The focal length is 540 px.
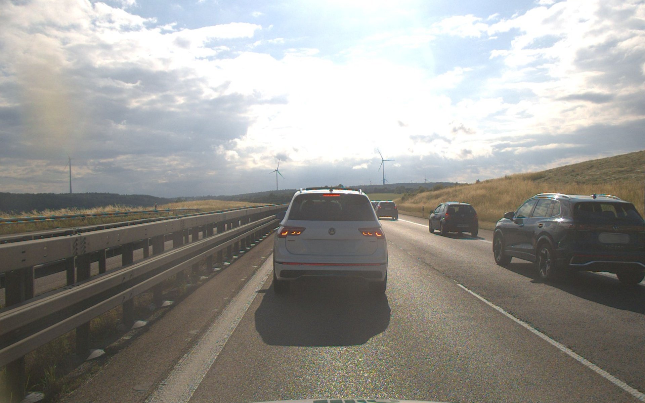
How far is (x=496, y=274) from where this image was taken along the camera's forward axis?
11.1 metres

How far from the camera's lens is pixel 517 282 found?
1012cm

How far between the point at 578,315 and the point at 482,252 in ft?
28.5

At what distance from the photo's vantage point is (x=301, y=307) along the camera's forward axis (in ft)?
25.0

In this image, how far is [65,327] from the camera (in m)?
4.22

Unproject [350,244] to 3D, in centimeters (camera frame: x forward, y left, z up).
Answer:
(791, -32, -65)

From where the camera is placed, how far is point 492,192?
66674 mm

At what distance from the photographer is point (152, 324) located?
708 cm

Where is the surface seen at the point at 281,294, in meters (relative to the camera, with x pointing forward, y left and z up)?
(8.51, 0.73, -1.43)

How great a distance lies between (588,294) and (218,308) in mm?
6016

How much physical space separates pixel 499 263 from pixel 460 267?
1560mm

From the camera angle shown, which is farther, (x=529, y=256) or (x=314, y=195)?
(x=529, y=256)

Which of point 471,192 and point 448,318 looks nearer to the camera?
point 448,318

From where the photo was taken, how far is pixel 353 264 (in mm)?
7884

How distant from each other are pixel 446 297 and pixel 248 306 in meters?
3.07

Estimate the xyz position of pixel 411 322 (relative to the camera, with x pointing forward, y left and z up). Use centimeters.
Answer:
(671, -104, -147)

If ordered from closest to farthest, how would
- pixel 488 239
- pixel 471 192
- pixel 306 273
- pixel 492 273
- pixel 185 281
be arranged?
pixel 306 273, pixel 185 281, pixel 492 273, pixel 488 239, pixel 471 192

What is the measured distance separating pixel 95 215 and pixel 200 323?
1407 inches

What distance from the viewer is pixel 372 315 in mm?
7535

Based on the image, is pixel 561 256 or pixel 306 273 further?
pixel 561 256

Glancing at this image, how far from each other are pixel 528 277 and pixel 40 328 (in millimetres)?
9173

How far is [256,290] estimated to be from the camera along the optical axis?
29.7 feet

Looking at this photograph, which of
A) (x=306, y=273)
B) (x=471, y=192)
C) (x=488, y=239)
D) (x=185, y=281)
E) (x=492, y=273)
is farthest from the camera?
(x=471, y=192)
